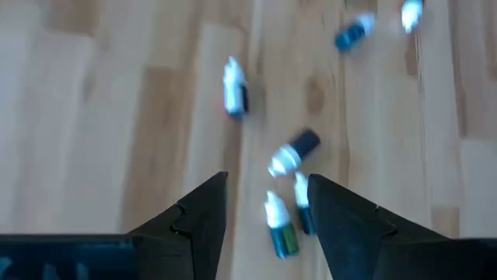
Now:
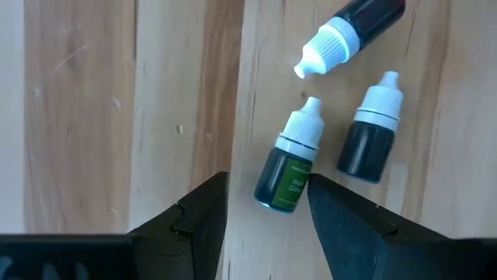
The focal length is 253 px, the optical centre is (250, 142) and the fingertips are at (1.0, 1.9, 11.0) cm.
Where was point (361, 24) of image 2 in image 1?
[298, 147]
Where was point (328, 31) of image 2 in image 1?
[283, 151]
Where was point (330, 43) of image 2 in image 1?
[285, 158]
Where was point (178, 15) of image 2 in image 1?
[211, 147]
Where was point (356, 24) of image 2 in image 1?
[296, 147]
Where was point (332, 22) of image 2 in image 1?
[285, 146]
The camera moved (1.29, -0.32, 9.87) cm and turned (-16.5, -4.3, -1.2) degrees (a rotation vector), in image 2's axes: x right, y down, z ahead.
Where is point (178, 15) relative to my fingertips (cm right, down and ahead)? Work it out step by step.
Match in image 1: (211, 147)
Lens distortion: small
Corrected for the turn = (211, 147) rotated by (16.5, 4.3, 1.2) degrees = (230, 72)
Parallax in y = 72 - 15 = 57 px
Pixels from centre = 72 - 142 = -70 px
Depth = (focal length · move down - pixels from centre · move ahead) / parallax = (253 · (-0.32) - (-70) · 9.87) / 57 = (-80.96 - (-690.9)) / 57 = 609.94 / 57 = 10.7 cm
Right of the camera = (x - centre x) · depth / focal length = (178 - 250) · 10.7 / 253 = -3.0 cm
Down from the camera = (y - centre y) · depth / focal length = (15 - 142) · 10.7 / 253 = -5.4 cm
Offset = (right, down, depth) - fingertips = (-3.0, -5.4, 10.7) - (1.0, 1.9, 11.0) = (-4.0, -7.3, -0.3) cm
Between the fingers? no
